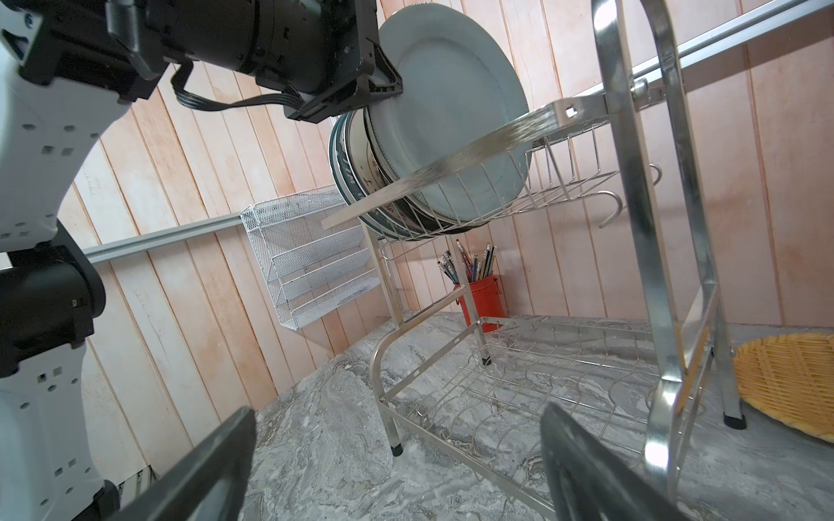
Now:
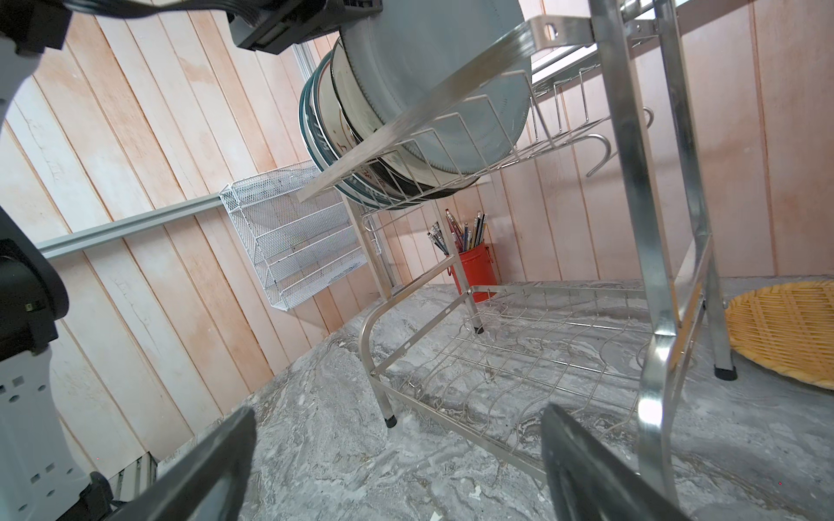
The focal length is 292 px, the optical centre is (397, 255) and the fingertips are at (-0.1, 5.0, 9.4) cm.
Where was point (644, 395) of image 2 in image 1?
[651, 438]
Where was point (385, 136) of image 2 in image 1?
[414, 181]
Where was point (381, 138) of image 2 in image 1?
[410, 182]
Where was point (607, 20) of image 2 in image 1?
[618, 94]
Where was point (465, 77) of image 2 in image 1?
[491, 142]
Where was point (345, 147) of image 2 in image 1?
[371, 182]
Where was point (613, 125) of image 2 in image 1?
[622, 180]
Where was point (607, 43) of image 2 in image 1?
[619, 114]
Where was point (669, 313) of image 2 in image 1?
[675, 359]
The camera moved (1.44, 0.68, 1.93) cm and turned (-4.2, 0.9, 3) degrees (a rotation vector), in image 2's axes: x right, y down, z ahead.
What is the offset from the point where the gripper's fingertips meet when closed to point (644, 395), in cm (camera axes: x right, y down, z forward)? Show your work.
In image 1: (651, 438)
Lens distortion: small
Without the rotation = (651, 438) rotated by (4.2, -0.9, -3) degrees = (641, 395)
Disparity in x = 641 - 644 = -3 px, too small to triangulate
Estimated depth ≈ 16.5 cm
Right of the camera ≈ 14.1 cm
Down from the camera ≈ 7.5 cm
Offset = (right, down, depth) - fingertips = (14.1, 7.5, 16.5) - (-0.1, 5.0, 9.4) = (14.2, 2.5, 7.1) cm
Between the fingers? no
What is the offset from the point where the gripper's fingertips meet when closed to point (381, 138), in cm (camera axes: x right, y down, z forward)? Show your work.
In image 1: (410, 182)
Lens distortion: small, but non-square pixels can throw off triangulation
Estimated depth ≈ 20.3 cm
Right of the camera ≈ -1.1 cm
Down from the camera ≈ -7.6 cm
Offset = (right, down, depth) - fingertips = (-1.1, -7.6, 20.3) - (-0.1, 5.0, 9.4) = (-1.0, -12.6, 10.9) cm
Between the fingers? no
